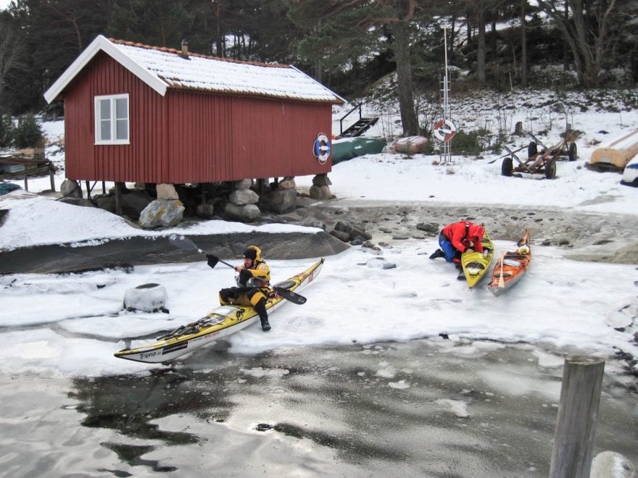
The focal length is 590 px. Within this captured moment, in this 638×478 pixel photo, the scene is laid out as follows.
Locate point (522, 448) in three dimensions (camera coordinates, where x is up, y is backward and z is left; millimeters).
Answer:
(-1792, -5059, -1736)

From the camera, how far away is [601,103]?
2547 cm

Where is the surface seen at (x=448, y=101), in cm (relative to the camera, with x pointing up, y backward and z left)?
(717, -3091, -675)

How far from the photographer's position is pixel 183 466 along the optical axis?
479cm

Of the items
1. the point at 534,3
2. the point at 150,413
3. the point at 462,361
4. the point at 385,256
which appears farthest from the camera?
the point at 534,3

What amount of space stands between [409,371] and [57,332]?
15.8 ft

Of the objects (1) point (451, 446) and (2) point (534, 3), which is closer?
(1) point (451, 446)

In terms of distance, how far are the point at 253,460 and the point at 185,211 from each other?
10452 millimetres

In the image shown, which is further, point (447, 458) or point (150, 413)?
point (150, 413)

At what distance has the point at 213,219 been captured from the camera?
44.3 ft

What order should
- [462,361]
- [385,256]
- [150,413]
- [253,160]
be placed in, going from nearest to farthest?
[150,413] → [462,361] → [385,256] → [253,160]

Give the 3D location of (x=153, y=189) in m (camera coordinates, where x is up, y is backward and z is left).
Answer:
(1.28, -15.33, 4.29)

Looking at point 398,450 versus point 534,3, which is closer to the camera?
point 398,450

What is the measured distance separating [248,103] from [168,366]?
29.7 ft

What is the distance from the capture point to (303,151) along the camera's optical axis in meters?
16.9

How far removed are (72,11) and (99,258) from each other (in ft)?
107

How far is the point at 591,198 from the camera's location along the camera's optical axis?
608 inches

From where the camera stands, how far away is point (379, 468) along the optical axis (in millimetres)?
4766

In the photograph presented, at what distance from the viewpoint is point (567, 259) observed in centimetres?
1089

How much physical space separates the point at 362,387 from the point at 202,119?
29.0 ft

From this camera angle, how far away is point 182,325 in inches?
324

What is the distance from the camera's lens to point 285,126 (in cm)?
1602

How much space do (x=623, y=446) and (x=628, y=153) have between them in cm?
1435
